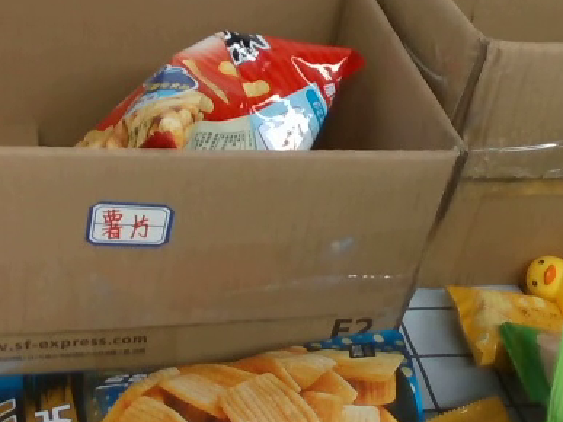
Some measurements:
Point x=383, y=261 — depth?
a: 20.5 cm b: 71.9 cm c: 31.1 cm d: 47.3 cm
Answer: d
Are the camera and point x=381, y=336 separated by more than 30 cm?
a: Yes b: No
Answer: a
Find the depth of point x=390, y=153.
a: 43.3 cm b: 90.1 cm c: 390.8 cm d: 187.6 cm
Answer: a
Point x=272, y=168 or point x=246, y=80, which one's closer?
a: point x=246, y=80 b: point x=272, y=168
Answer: b
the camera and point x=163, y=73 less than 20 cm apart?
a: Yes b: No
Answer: b
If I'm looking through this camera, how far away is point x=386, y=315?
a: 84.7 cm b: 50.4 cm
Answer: b
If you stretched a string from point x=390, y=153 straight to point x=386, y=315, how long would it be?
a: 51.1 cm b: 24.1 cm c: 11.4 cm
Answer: c
